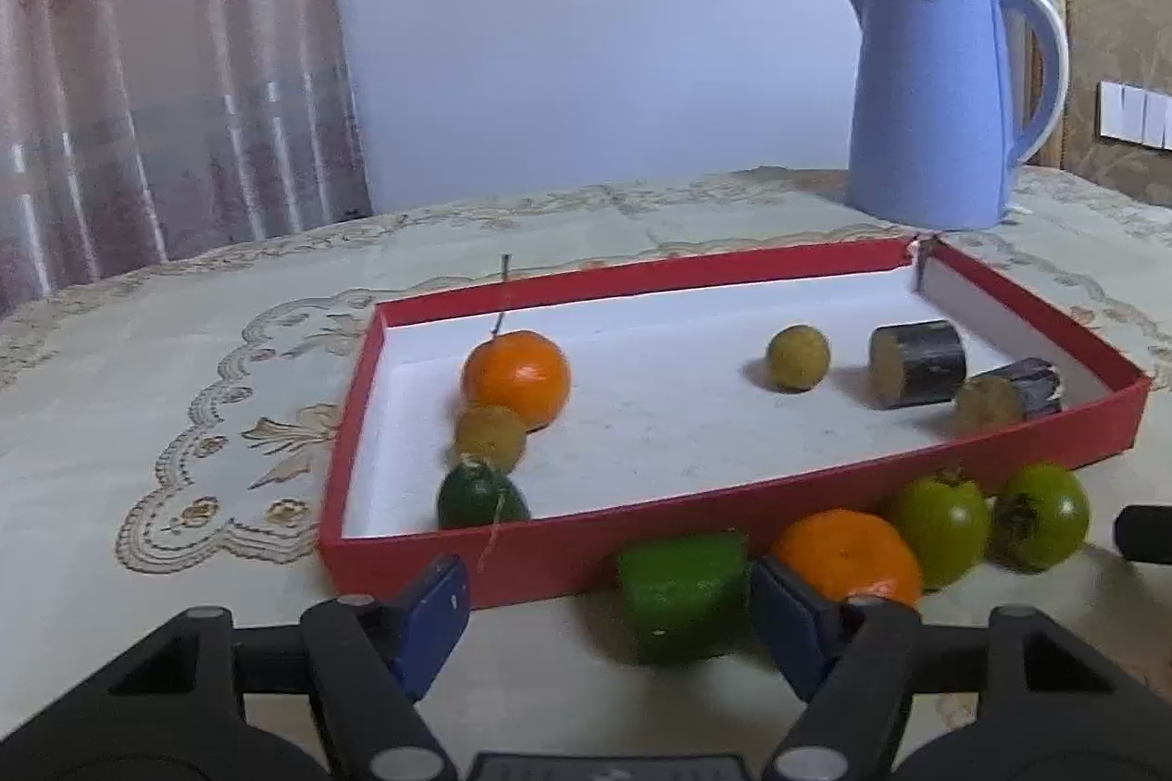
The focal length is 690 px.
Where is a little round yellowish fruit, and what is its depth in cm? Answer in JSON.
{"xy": [797, 359], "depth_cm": 28.6}
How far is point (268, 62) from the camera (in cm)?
102.7
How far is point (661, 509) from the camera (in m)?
0.18
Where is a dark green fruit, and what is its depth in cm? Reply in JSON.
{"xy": [473, 497], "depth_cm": 18.8}
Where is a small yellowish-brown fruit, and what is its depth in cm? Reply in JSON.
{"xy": [493, 434], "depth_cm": 24.1}
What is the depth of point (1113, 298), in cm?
38.0
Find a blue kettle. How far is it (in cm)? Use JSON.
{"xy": [936, 142], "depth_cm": 49.8}
